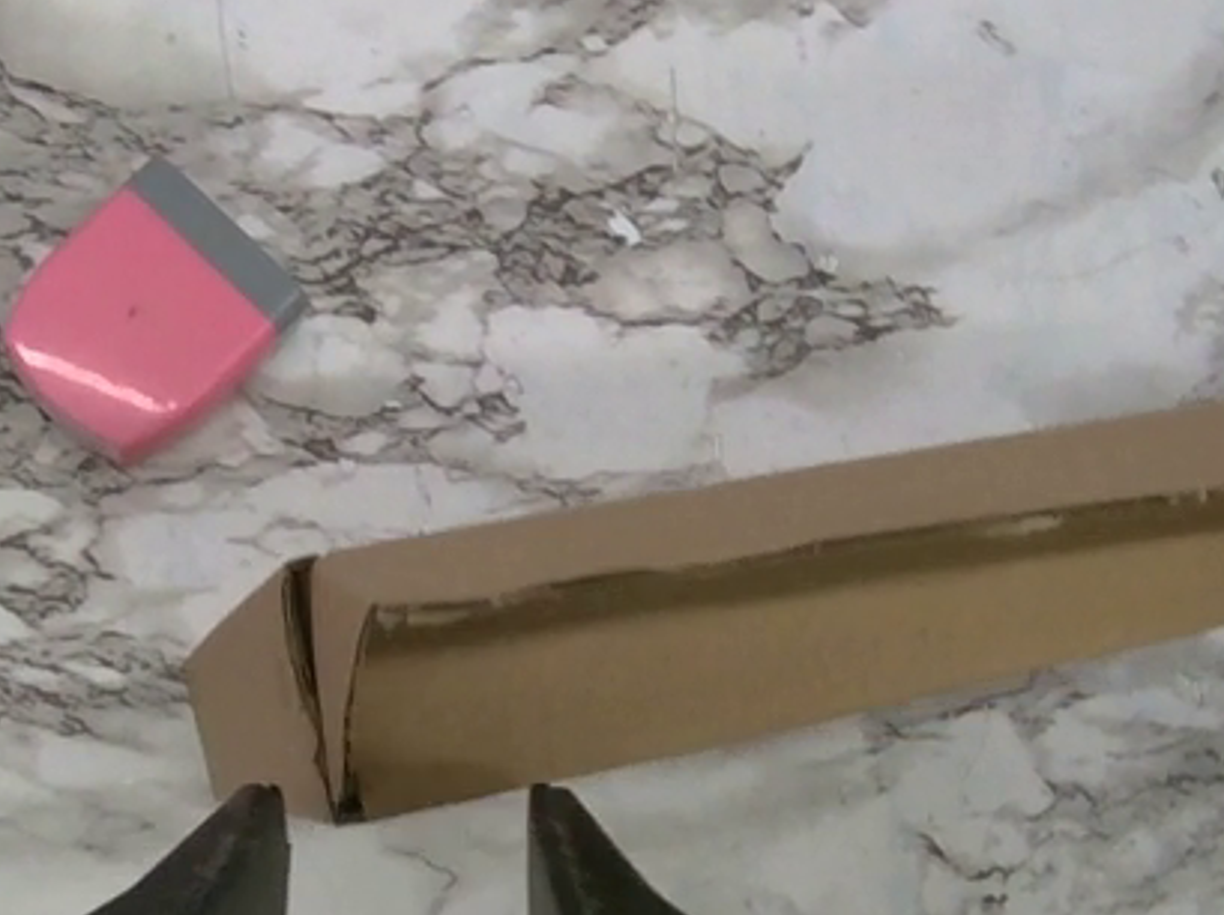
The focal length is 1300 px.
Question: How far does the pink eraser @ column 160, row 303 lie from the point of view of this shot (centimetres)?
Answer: Approximately 25.7 cm.

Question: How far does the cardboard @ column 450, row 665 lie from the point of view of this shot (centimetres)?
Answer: Approximately 16.2 cm.

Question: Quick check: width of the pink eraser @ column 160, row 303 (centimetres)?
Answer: Somewhere near 5.3 cm.

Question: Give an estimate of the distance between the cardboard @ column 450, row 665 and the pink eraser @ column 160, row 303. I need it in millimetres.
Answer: 132 mm or so.

